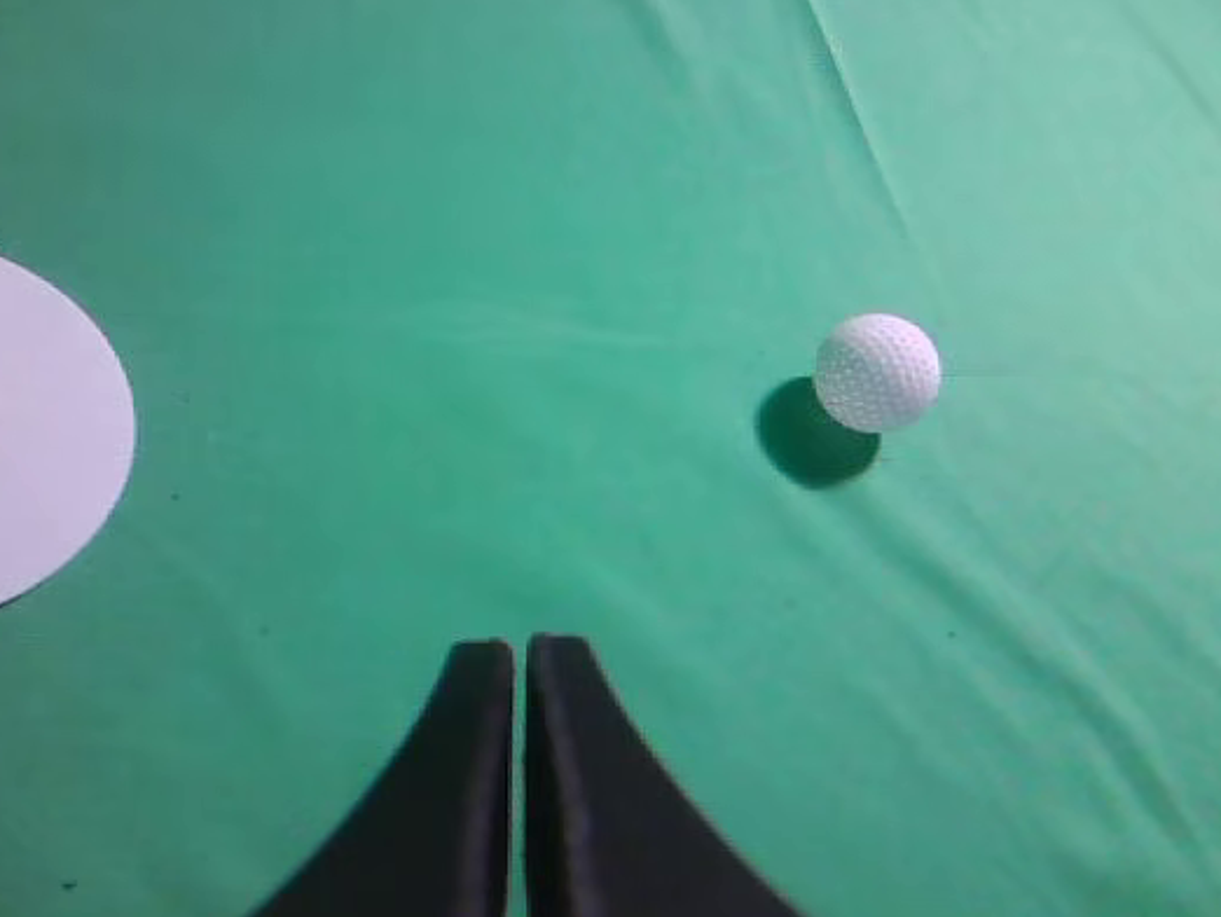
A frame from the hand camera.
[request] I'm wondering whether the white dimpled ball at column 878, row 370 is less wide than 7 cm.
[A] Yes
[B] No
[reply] [A]
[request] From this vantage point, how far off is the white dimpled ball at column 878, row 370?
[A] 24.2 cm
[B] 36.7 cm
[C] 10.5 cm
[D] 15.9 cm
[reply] [B]
